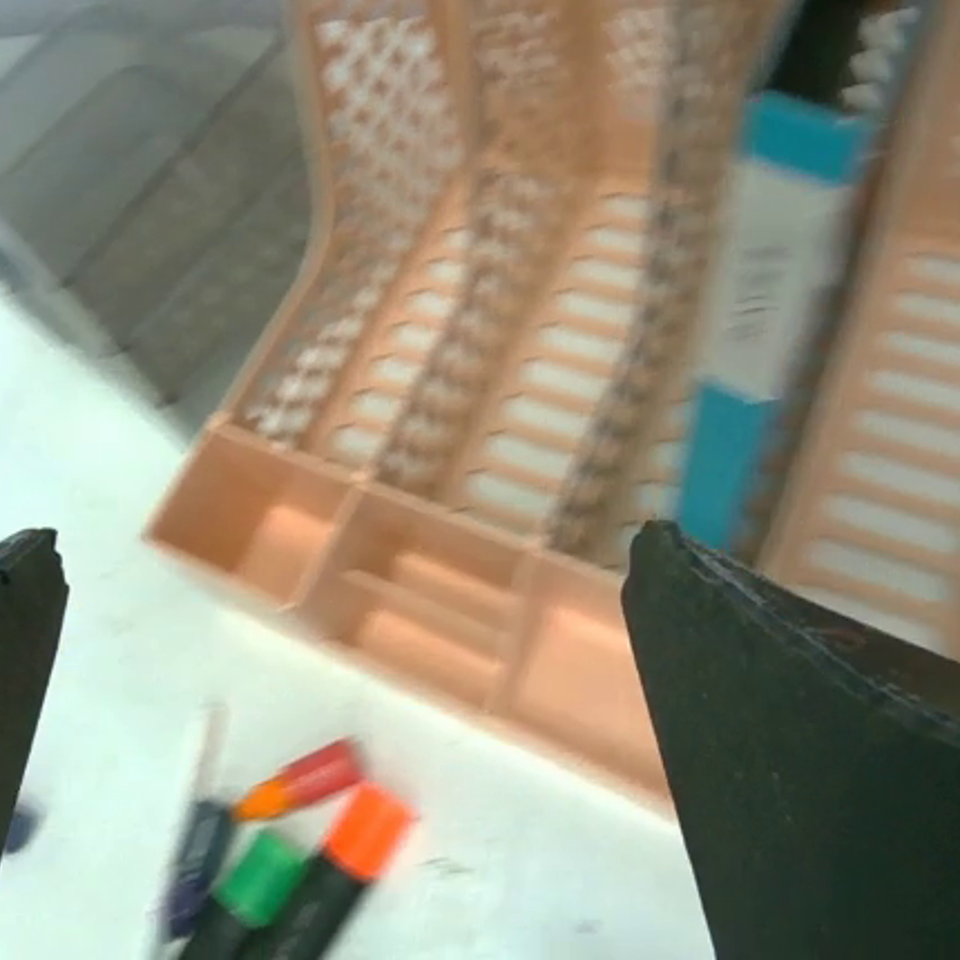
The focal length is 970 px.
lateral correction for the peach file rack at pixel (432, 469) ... right
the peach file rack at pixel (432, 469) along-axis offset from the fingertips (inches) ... 8.2
